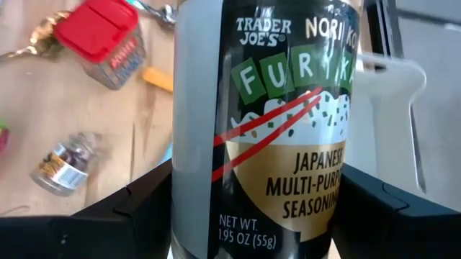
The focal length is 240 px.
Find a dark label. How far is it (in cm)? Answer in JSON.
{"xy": [290, 39], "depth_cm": 5.9}
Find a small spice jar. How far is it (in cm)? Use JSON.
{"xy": [99, 31], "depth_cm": 20.7}
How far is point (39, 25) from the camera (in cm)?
26.7
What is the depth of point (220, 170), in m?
0.07
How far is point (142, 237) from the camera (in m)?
0.06
